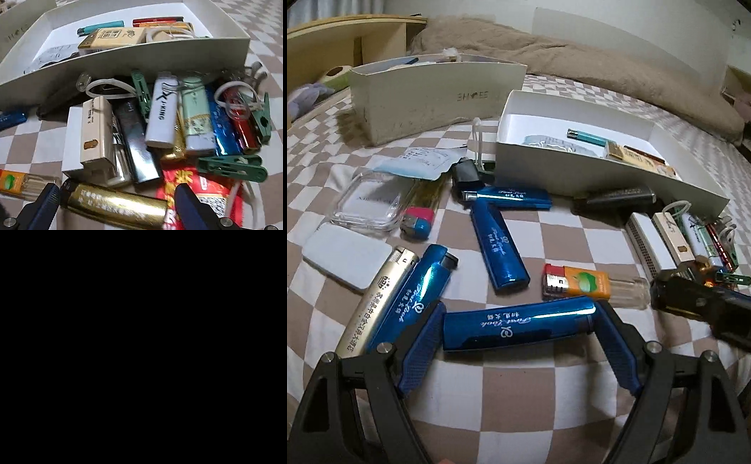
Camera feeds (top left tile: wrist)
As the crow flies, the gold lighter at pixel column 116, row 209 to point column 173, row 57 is thirteen centimetres.
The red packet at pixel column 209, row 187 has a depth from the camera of eleven centimetres.
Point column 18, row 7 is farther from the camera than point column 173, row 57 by twelve centimetres.
